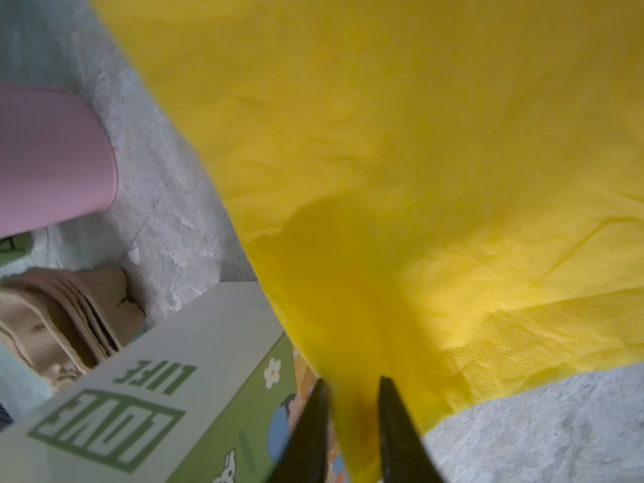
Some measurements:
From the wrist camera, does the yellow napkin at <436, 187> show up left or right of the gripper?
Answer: Right
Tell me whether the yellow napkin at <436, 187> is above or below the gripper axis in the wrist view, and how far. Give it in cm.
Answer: 4.9 cm up
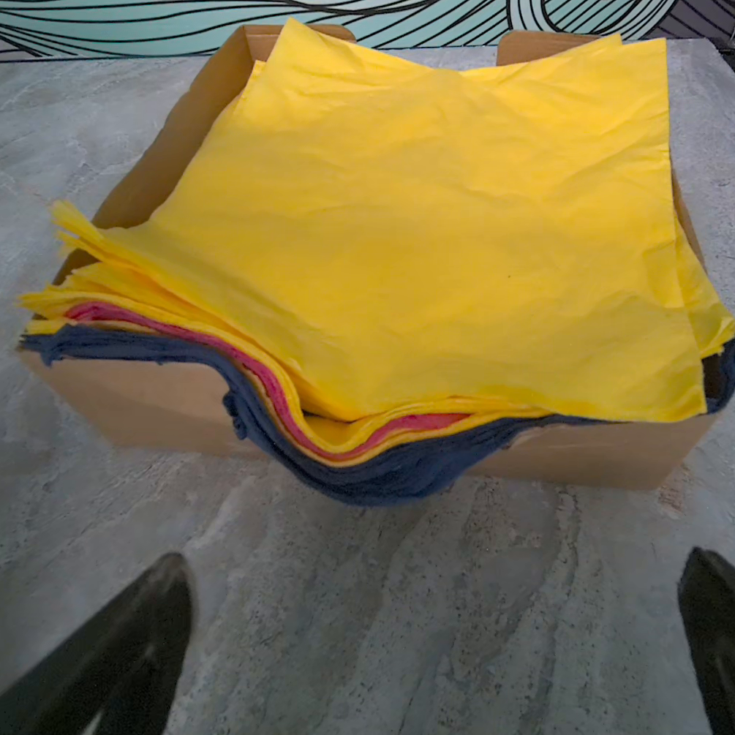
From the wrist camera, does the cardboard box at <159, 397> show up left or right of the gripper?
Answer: Left
